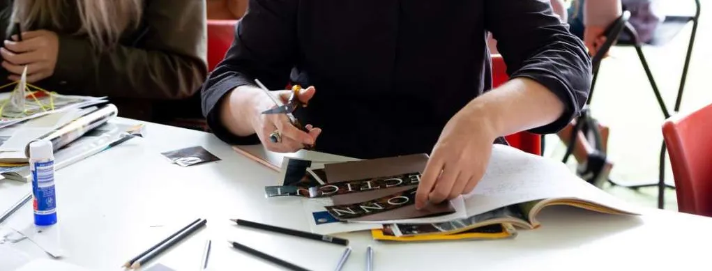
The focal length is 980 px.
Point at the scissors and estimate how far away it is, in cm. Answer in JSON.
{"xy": [284, 110], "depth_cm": 151.8}
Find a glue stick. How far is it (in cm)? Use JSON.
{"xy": [42, 182], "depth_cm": 132.3}
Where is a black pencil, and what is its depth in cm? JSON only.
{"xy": [292, 232], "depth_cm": 132.8}
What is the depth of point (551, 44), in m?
1.601
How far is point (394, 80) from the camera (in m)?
1.750
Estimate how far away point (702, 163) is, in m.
1.684
